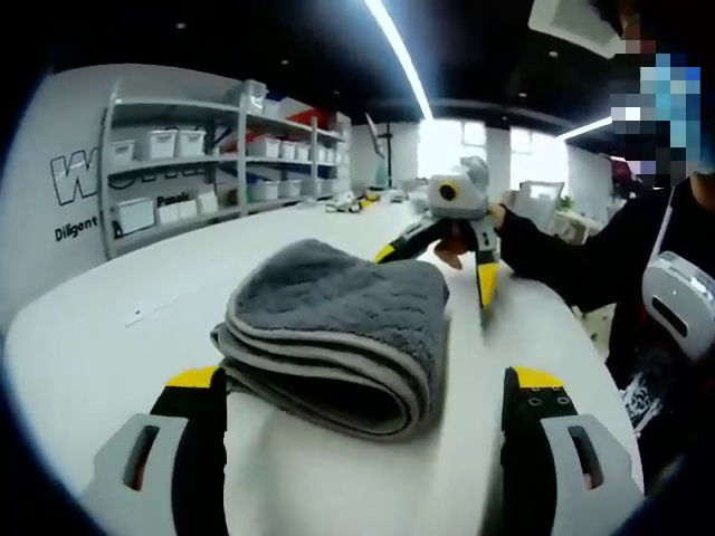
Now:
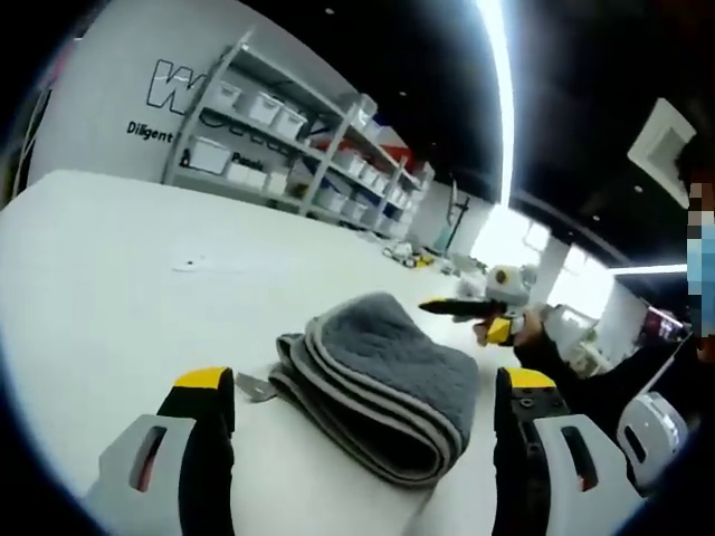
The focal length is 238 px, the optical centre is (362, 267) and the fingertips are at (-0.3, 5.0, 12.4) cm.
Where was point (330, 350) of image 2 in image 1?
[246, 320]
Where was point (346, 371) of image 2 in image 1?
[265, 333]
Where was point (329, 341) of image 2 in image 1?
[245, 311]
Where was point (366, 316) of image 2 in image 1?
[284, 269]
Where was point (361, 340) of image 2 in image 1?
[282, 296]
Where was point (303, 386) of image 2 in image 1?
[246, 371]
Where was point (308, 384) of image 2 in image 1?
[244, 365]
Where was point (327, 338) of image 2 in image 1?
[242, 310]
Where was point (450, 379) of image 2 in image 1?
[393, 293]
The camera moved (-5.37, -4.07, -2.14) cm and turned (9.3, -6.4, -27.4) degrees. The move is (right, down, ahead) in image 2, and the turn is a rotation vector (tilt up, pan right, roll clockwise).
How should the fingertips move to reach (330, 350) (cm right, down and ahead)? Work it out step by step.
Same point in image 1: (246, 320)
Lens distortion: too large to triangulate
Estimated depth ≈ 17.7 cm
Right of the camera ≈ -2.5 cm
Down from the camera ≈ 6.5 cm
Offset = (right, down, depth) − fingertips = (-2.5, 6.5, 17.7) − (-0.3, 5.0, 12.4) = (-2.2, 1.5, 5.3) cm
Is that point where the fingertips would close? no
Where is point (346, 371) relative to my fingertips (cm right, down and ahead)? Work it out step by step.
Same point in image 1: (265, 333)
Lens distortion: too large to triangulate
Estimated depth ≈ 15.8 cm
Right of the camera ≈ -1.1 cm
Down from the camera ≈ 7.4 cm
Offset = (right, down, depth) − fingertips = (-1.1, 7.4, 15.8) − (-0.3, 5.0, 12.4) = (-0.8, 2.4, 3.4) cm
Is that point where the fingertips would close? no
